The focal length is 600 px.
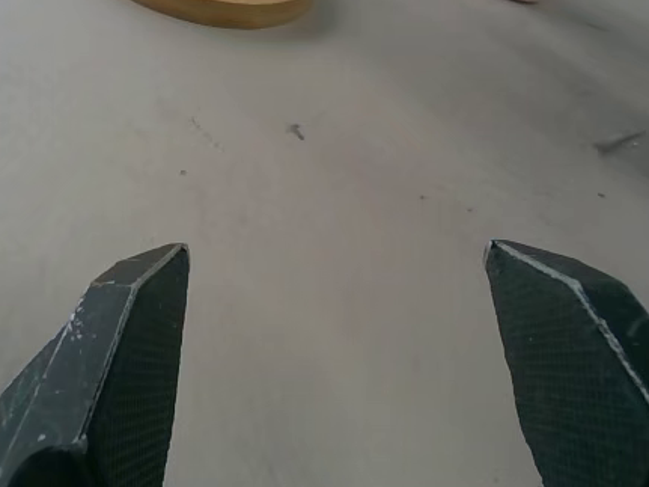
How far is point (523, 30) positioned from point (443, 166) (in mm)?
172

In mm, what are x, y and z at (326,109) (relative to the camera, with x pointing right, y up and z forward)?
(0, 55, 241)

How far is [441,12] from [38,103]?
0.785ft

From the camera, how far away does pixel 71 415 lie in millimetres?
59

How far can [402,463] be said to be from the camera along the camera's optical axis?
15.4 cm

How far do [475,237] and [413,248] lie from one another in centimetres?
3.0

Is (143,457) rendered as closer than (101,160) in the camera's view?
Yes

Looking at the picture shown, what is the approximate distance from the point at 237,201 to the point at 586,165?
0.181 metres

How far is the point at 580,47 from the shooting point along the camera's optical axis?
0.377 m

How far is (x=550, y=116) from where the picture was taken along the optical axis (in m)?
0.304

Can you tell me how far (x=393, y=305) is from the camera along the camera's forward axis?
0.614 feet

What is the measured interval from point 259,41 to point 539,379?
0.209 metres

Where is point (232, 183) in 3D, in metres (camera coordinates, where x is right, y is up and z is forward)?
(-0.031, 0.020, 0.196)

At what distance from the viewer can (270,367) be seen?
0.157 m

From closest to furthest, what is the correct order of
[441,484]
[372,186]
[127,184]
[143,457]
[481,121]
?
[143,457] → [441,484] → [127,184] → [372,186] → [481,121]

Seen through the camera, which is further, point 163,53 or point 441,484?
point 163,53

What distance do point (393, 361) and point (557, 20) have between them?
1.033 ft

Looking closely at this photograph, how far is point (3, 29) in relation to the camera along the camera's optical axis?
0.659 feet

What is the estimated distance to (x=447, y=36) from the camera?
12.70 inches

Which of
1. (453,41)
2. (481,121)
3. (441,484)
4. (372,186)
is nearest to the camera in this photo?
(441,484)

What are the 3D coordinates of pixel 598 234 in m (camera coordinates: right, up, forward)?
(0.114, 0.004, 0.254)

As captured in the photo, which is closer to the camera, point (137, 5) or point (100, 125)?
point (100, 125)

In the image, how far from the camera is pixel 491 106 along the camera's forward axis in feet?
0.951
